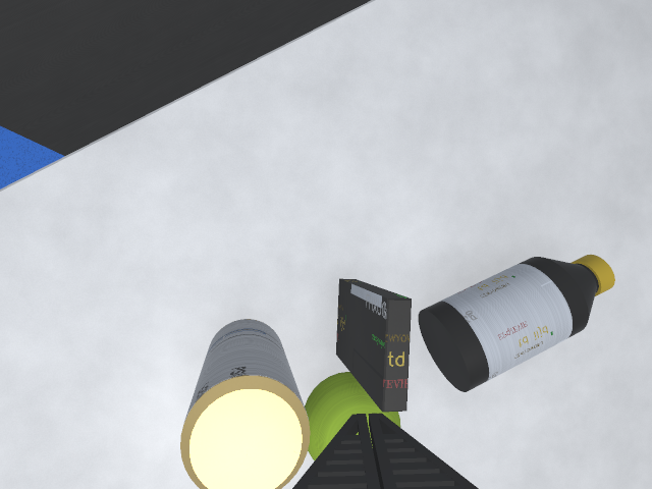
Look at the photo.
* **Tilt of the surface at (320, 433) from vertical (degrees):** 40
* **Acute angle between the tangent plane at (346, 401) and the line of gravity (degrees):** 41
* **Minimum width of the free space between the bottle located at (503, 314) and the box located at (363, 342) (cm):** 4.4
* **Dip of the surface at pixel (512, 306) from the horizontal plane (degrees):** 34
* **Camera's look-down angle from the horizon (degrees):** 79
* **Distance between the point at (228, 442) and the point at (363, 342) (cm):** 10.1
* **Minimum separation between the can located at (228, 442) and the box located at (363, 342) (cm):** 4.0
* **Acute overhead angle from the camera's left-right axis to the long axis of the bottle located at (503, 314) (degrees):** 23
